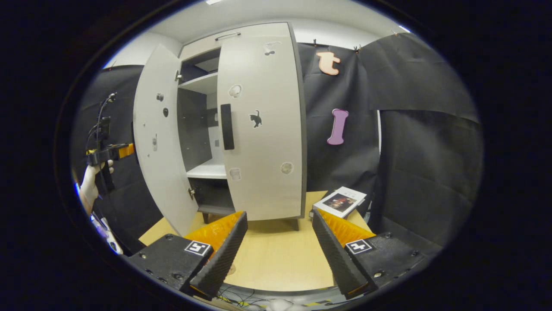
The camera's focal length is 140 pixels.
Out of the bench located at x=276, y=259 and the surface at x=194, y=215, which is closer in? the bench located at x=276, y=259
Out of the surface at x=202, y=129 and the surface at x=299, y=175, which is closer in? the surface at x=299, y=175
Out of the surface at x=252, y=241 and the surface at x=378, y=88, which is closer in? the surface at x=252, y=241
Out of the surface at x=285, y=185 and the surface at x=321, y=188, which is closer in? the surface at x=285, y=185
Between the surface at x=378, y=88 and the bench located at x=276, y=259, how far is it? around 49.1 inches
How far would I have to move to get from the surface at x=194, y=215 to the surface at x=202, y=129 in a straight line? around 19.3 inches
